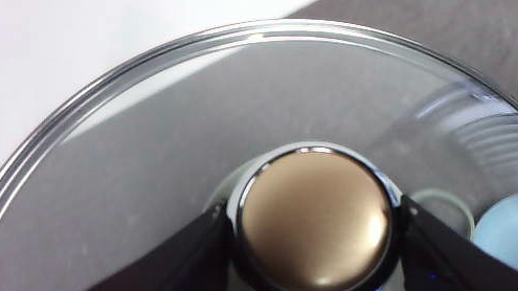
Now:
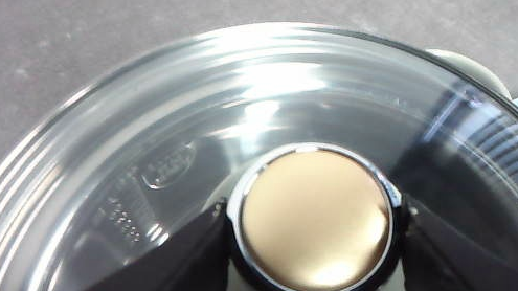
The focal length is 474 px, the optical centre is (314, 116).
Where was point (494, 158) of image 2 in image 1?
hidden
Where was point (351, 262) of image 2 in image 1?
moved
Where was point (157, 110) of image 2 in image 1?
hidden
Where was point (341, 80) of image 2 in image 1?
hidden
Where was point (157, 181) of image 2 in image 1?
hidden
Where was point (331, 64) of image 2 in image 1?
hidden
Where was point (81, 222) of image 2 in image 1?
out of view
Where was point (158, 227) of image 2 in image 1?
out of view
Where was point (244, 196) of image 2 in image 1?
moved
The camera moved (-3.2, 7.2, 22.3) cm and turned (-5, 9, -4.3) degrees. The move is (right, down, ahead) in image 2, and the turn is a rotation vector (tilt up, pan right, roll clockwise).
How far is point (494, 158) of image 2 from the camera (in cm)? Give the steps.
Match in image 1: hidden, so can't triangulate
Depth by eye ≈ 17.9 cm
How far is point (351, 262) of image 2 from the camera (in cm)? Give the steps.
Match in image 1: it moved, so can't triangulate
Depth by eye ≈ 10.6 cm
